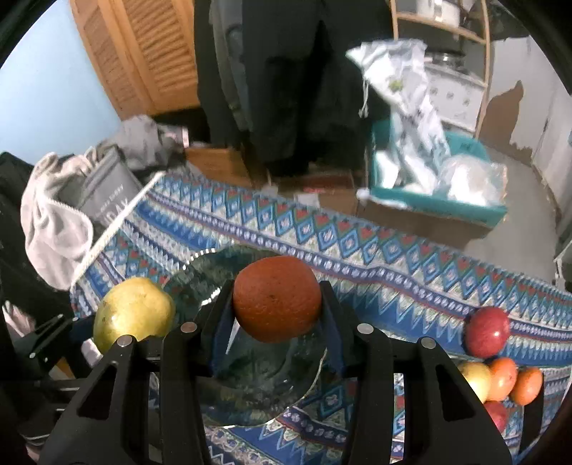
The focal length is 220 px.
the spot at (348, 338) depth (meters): 0.070
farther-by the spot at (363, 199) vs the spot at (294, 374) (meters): 0.217
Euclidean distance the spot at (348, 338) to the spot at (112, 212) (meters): 0.682
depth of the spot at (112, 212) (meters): 0.517
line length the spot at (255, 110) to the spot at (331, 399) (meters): 0.544
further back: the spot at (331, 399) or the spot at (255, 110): spot at (255, 110)
